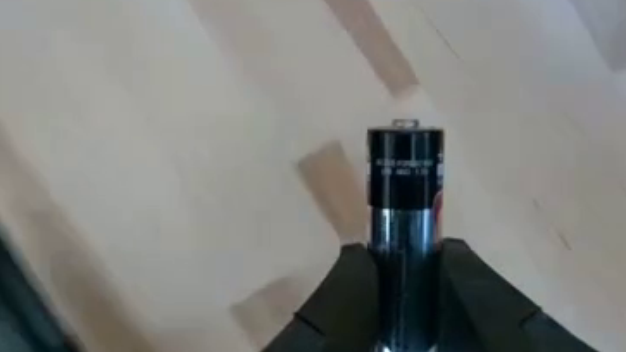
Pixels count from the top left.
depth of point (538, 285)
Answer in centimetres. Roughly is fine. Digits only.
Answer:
16
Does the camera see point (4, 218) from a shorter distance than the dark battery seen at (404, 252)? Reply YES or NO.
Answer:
NO
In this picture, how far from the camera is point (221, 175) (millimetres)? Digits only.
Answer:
175
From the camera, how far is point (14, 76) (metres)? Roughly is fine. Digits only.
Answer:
0.19
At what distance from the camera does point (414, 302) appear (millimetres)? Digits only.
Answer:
94
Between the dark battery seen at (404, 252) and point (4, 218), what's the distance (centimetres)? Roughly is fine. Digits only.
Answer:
16
